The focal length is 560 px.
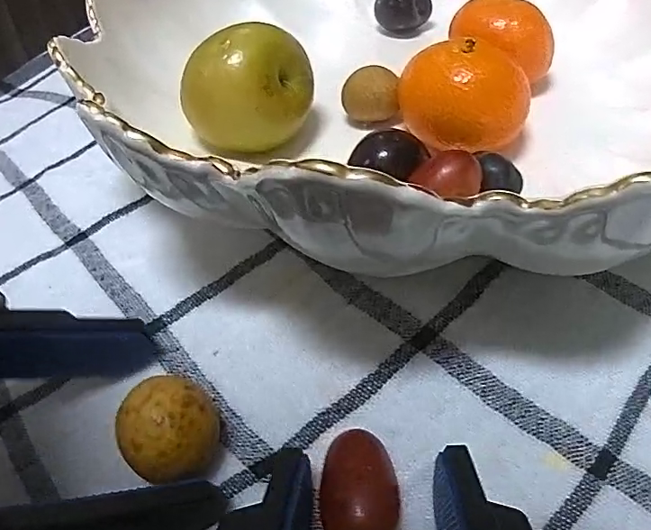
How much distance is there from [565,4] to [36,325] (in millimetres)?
274

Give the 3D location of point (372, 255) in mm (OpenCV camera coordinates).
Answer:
(10, -2, 118)

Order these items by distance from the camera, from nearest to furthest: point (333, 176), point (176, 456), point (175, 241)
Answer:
point (333, 176)
point (176, 456)
point (175, 241)

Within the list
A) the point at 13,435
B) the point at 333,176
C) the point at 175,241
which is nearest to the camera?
the point at 333,176

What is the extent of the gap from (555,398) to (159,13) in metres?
0.226

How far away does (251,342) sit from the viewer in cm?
15.7

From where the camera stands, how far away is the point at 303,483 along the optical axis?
109 millimetres

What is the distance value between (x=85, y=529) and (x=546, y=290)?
0.137 metres

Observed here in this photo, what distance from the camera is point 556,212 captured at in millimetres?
94

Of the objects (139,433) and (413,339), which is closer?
(139,433)

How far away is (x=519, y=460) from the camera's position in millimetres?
121

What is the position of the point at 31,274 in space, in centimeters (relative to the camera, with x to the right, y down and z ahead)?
(-11.1, 0.1, 18.9)

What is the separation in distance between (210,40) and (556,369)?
157mm

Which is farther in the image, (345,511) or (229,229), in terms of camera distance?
(229,229)

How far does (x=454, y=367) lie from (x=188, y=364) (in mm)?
74

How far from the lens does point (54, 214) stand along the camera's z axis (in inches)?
8.36

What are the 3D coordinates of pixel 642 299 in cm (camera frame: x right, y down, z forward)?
(9.5, 0.9, 14.7)

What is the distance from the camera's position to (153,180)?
0.439 ft

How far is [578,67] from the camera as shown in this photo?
0.230 m

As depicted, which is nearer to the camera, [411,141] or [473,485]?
[473,485]

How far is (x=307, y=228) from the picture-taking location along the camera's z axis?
11.4 centimetres

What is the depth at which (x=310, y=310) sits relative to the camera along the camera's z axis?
0.530 ft
